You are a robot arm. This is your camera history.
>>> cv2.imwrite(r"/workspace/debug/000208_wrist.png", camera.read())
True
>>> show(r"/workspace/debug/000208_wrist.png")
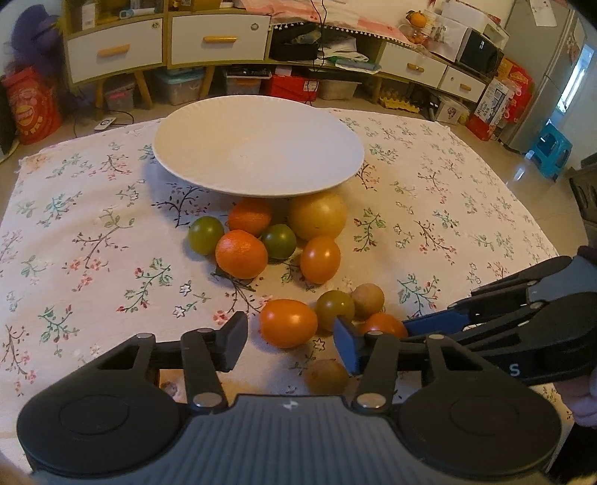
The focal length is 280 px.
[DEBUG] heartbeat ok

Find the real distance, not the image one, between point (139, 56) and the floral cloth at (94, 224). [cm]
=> About 89.9 cm
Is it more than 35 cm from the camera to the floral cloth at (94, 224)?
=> No
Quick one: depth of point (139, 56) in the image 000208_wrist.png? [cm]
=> About 68.2 cm
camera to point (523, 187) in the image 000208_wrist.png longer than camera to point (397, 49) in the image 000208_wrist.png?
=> Yes
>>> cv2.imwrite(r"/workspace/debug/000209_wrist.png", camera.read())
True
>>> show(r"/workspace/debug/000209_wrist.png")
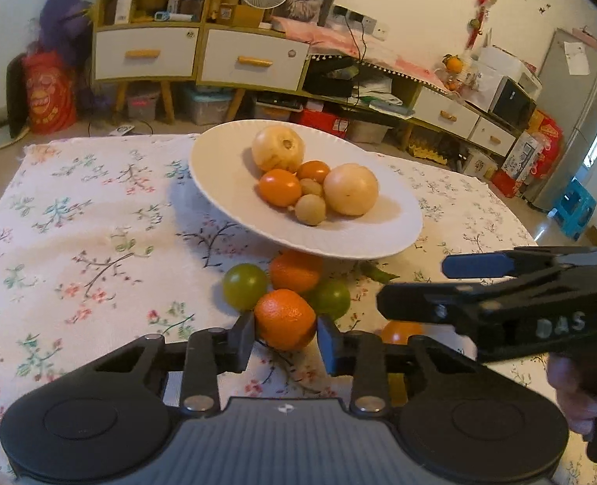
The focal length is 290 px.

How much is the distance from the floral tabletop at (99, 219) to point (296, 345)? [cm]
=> About 17.3 cm
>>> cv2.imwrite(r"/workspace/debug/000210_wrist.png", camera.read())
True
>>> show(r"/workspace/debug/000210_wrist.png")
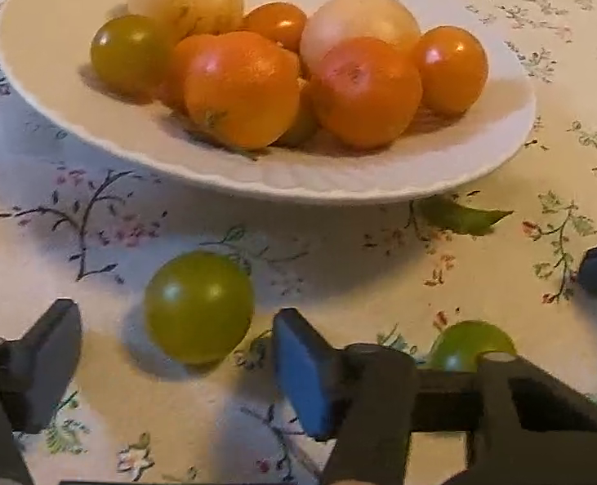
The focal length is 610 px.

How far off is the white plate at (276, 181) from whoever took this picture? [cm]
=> About 15.5 cm
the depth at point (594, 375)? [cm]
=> About 18.1 cm
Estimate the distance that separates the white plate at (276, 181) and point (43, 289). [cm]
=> About 7.4 cm
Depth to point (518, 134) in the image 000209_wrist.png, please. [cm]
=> About 138.1 cm
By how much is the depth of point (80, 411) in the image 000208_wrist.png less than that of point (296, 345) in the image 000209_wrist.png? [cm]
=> 10.4 cm
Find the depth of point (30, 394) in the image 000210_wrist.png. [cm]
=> About 9.5 cm
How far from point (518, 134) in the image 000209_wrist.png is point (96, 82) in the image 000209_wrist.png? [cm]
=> About 222.2 cm
